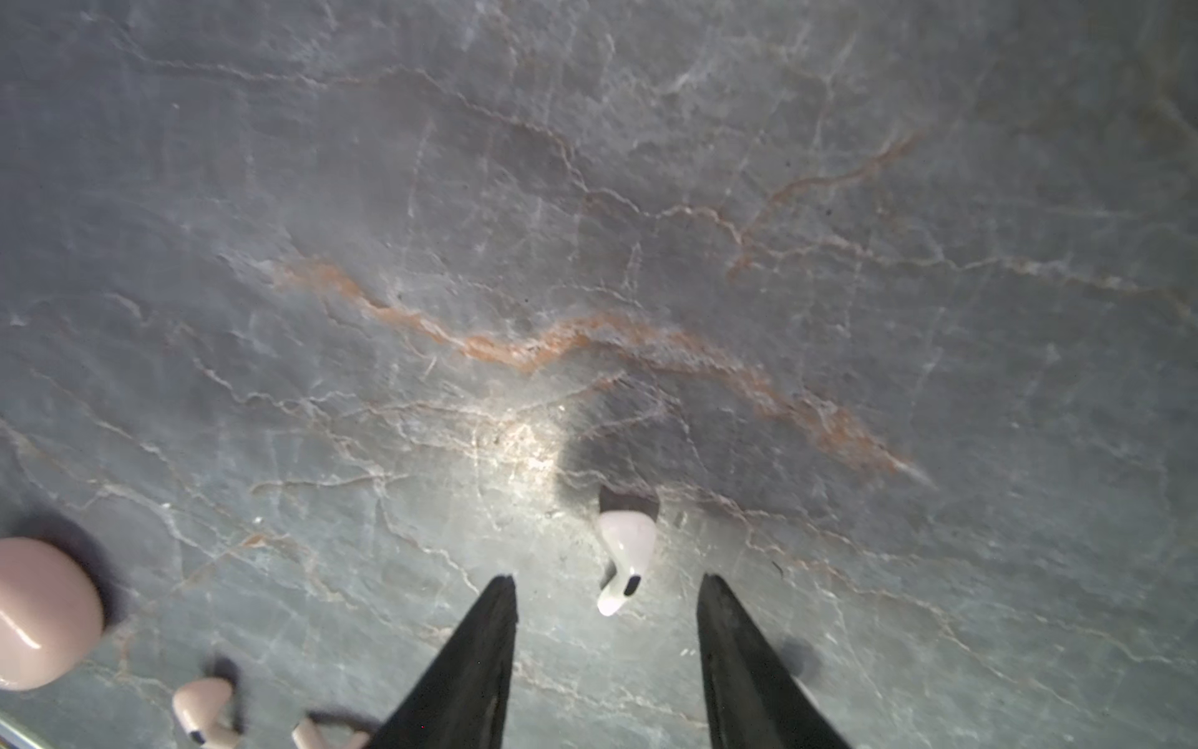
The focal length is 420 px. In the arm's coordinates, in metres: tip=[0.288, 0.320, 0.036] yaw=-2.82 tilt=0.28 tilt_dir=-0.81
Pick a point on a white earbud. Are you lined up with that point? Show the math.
White earbud: at (626, 526)
Spot straight below the gripper: (613, 548)
Gap right in the image ~ 0.003 m
Gap up in the image ~ 0.006 m
Image right, in the arm's axes = (cos(yaw), sin(yaw)) = (cos(-2.82), sin(-2.82)) = (-0.949, -0.316)
Image up, in the arm's axes = (-sin(yaw), cos(yaw)) = (0.316, -0.949)
Move = gap right * image right + gap up * image up = 0.003 * (-0.949, -0.316) + 0.006 * (0.316, -0.949) = (-0.001, -0.007) m
New position = tip + move = (0.288, 0.320) + (-0.001, -0.007) = (0.287, 0.313) m
Length of the move = sqrt((-0.001)**2 + (-0.007)**2) = 0.007 m
Lined up (within 0.02 m)? 0.007 < 0.02, so yes
